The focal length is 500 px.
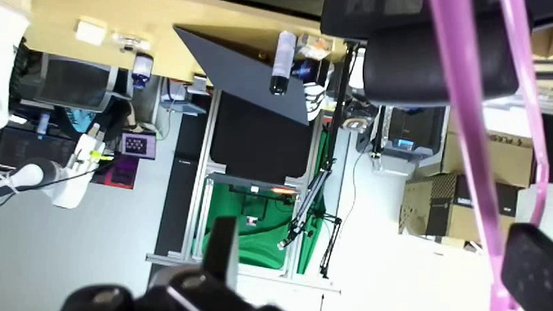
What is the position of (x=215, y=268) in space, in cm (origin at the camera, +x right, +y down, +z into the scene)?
(-1.6, 2.9, 12.5)

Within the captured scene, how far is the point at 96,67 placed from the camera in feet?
10.921

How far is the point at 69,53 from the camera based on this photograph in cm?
206.5

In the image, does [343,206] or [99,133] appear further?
[343,206]

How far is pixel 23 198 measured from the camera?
156.87 inches

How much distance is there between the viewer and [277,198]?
12.509 feet

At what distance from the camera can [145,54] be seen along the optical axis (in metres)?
1.898

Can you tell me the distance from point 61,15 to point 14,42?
19.2 centimetres

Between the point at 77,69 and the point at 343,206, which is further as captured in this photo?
the point at 343,206

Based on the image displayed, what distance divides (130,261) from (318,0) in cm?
249.1

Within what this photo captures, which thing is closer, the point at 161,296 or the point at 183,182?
the point at 161,296

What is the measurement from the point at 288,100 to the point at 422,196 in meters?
2.265

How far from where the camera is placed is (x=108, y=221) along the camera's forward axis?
399.0 centimetres

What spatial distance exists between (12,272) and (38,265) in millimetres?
204

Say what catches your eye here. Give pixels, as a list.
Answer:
- pink hanger (463, 92)

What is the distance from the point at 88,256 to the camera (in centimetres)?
394.0

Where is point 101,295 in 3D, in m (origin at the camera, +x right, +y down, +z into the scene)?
(-0.037, 0.030, 0.105)

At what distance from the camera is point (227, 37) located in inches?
61.95
